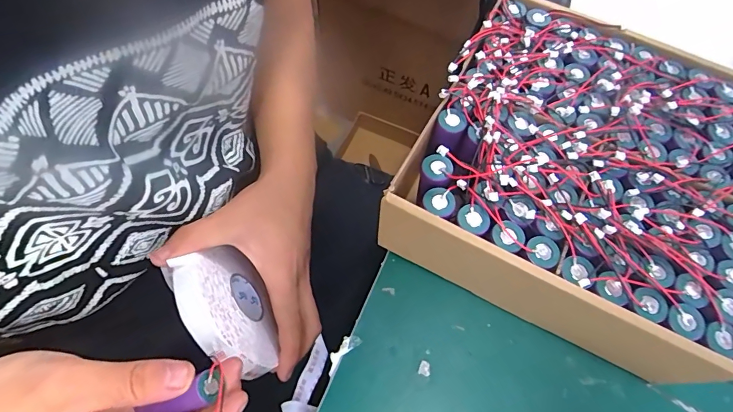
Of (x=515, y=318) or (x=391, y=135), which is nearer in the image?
(x=515, y=318)

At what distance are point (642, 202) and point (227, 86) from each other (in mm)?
273

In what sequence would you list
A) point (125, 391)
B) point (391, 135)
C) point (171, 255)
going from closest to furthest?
point (125, 391), point (171, 255), point (391, 135)

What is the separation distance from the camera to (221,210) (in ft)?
1.043

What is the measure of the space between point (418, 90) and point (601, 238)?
0.828 meters

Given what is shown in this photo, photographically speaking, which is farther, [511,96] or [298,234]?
[298,234]

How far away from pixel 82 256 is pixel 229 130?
14.2 cm

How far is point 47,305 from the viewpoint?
278 millimetres

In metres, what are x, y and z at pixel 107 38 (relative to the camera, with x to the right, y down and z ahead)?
(-0.129, -0.084, 0.220)

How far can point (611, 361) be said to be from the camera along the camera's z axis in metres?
0.243

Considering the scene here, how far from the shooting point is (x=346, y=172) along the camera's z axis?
464 mm

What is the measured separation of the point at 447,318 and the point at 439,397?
0.047 m

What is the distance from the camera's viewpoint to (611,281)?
202 mm

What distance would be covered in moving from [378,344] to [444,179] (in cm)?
10.9

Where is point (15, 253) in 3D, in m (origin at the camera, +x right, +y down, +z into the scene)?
(-0.195, 0.027, 0.245)

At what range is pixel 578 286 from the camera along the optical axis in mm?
201

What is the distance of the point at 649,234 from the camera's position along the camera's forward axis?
0.688ft

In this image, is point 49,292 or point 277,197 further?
point 277,197

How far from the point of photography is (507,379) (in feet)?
0.825

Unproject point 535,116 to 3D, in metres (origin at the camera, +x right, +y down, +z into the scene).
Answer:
(0.102, -0.054, 0.249)

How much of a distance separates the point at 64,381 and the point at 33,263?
0.085 meters

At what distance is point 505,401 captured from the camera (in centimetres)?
24.6

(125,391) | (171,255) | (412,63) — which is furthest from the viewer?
(412,63)
